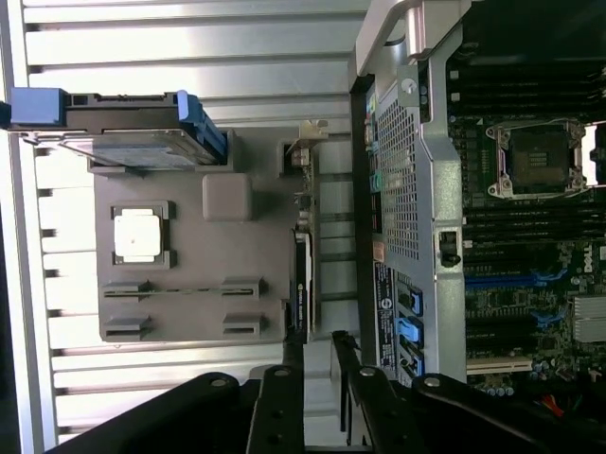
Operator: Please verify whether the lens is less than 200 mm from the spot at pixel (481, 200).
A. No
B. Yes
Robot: A. No
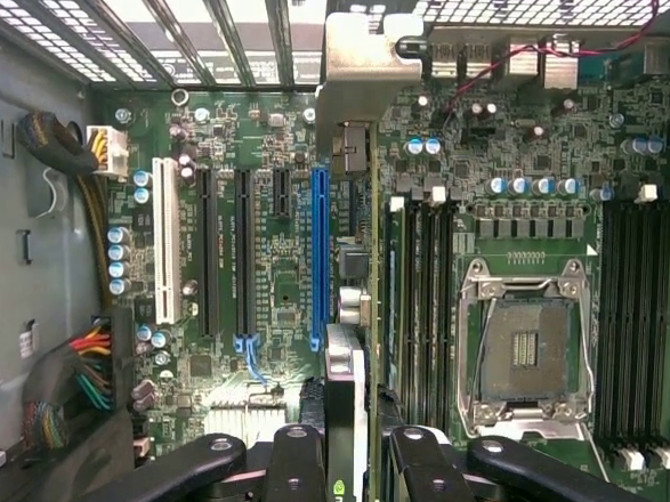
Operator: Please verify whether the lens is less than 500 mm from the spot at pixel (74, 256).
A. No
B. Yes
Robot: B. Yes
